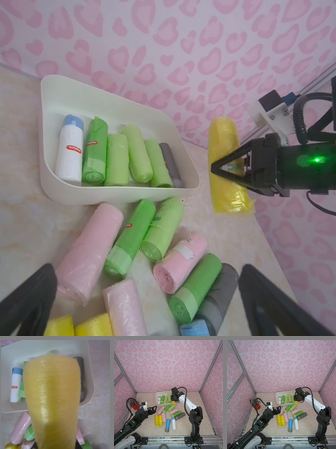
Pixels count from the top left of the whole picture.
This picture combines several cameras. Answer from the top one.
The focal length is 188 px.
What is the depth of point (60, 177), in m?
0.309
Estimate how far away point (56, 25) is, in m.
0.415
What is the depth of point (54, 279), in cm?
9.5
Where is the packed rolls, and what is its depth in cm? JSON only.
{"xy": [117, 159], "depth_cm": 39.5}
